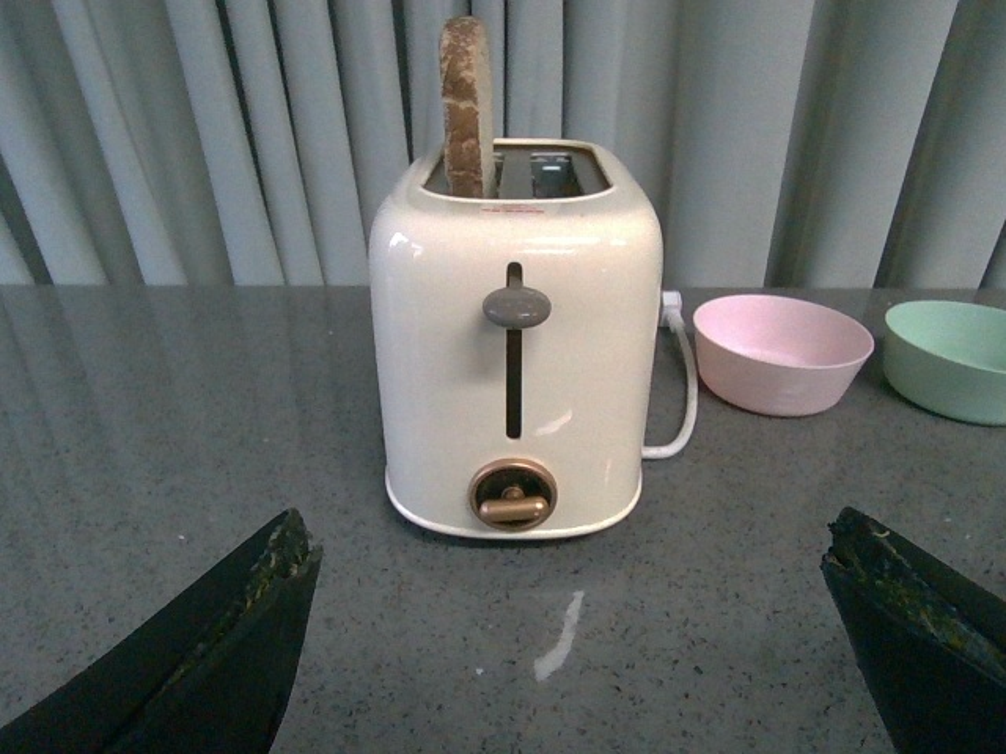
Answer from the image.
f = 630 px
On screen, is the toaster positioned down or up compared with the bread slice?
down
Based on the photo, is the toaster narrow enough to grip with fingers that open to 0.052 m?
Nope.
